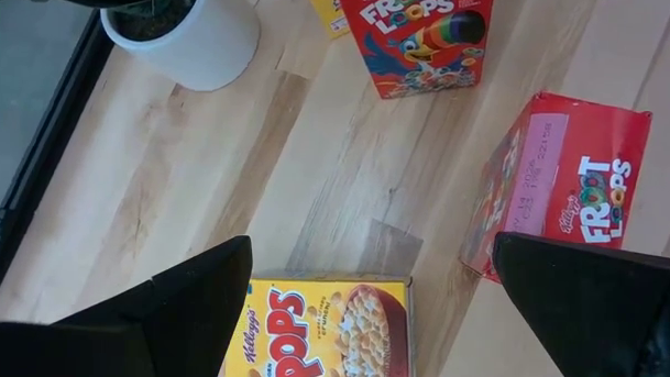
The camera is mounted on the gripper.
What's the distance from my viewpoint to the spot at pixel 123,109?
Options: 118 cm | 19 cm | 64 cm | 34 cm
34 cm
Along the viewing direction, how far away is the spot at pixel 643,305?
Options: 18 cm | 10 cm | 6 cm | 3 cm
6 cm
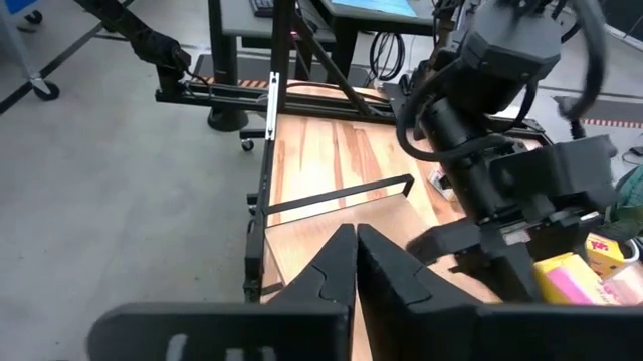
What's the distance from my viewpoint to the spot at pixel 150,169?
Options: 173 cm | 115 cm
173 cm
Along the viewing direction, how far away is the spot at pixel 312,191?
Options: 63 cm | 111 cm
63 cm
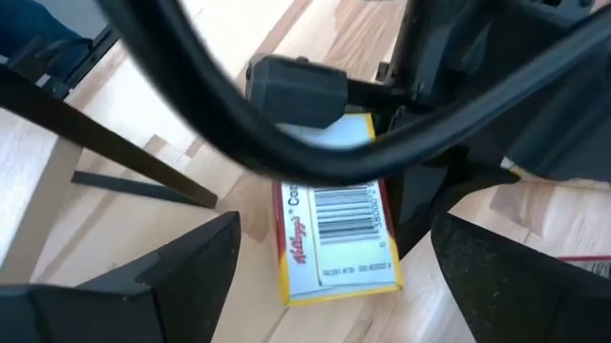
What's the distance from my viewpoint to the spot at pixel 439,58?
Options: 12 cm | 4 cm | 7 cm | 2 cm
12 cm
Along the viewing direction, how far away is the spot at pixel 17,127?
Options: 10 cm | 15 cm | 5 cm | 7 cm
10 cm
